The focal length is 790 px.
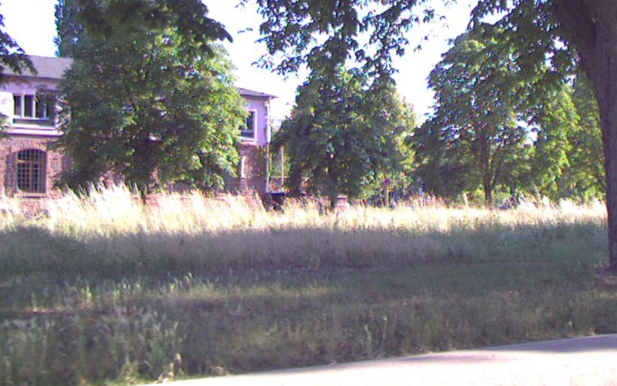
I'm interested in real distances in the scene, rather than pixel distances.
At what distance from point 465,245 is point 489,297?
6.60 meters

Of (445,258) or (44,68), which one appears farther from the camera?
(44,68)

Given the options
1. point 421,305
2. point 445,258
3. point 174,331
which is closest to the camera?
point 174,331

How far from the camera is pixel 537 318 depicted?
882 cm

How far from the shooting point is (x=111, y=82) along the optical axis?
32.2 meters

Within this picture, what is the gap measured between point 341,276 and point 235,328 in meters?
3.38

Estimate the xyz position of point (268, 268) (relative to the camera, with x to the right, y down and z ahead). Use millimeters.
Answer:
(-626, 1127, 12229)

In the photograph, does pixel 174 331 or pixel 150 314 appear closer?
pixel 174 331

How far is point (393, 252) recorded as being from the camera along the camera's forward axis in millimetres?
14965

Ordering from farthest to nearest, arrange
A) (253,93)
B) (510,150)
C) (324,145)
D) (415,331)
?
(253,93)
(510,150)
(324,145)
(415,331)

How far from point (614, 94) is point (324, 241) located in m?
5.42

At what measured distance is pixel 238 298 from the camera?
8.82 m

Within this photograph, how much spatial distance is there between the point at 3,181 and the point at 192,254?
34.4 metres

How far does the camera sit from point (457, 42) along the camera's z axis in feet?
136

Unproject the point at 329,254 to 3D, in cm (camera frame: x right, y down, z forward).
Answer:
(38, 107, 1431)

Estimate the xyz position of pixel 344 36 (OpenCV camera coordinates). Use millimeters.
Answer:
(588, -2439, 12828)

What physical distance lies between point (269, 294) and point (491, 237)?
10.4m

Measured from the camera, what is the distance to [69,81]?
1233 inches

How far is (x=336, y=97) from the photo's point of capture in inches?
1486

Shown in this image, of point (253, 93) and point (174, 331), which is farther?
point (253, 93)

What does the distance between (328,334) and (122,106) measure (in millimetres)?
28590

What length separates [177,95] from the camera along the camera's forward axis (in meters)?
32.7

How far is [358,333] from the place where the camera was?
768 centimetres
